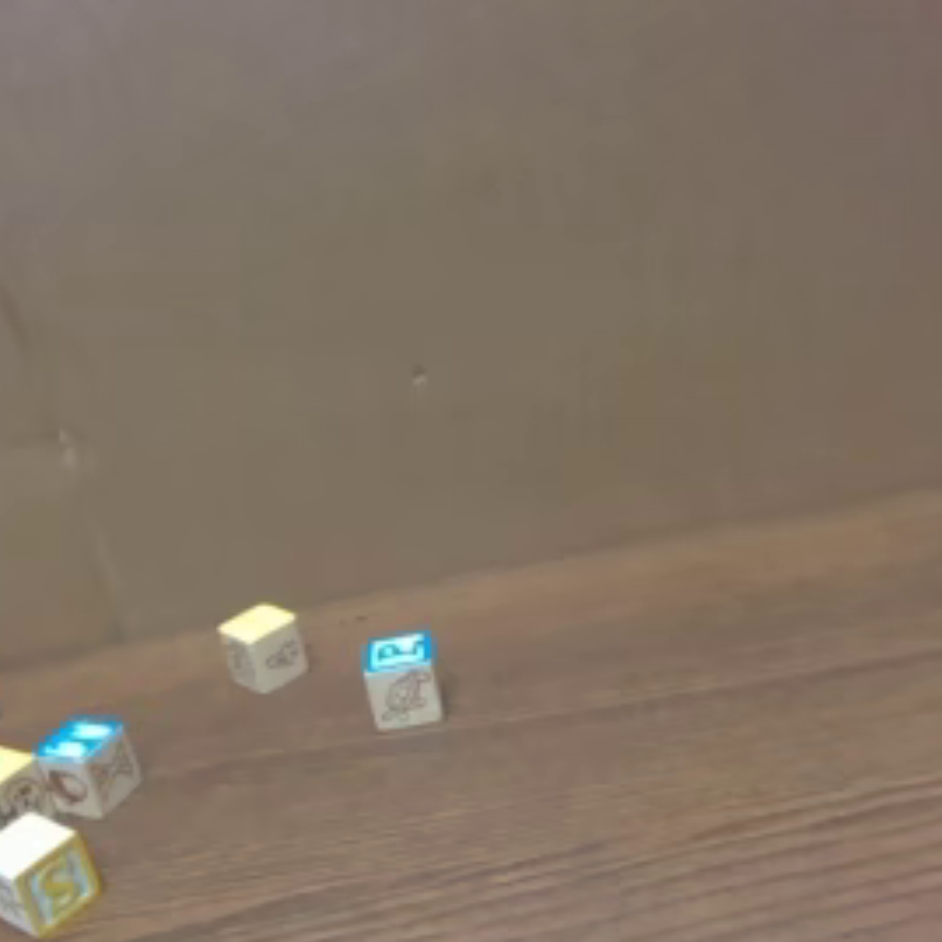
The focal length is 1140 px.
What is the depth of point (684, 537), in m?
0.608
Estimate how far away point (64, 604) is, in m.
0.641
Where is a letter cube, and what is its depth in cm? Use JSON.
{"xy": [400, 660], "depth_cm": 48.5}
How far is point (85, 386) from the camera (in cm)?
58.6
